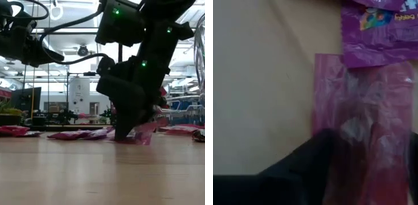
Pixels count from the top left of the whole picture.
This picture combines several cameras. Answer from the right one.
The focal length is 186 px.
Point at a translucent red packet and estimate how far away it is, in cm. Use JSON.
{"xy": [366, 116], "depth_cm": 9.2}
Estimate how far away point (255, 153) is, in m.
0.107
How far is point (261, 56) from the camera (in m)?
0.111
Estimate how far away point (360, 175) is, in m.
0.092
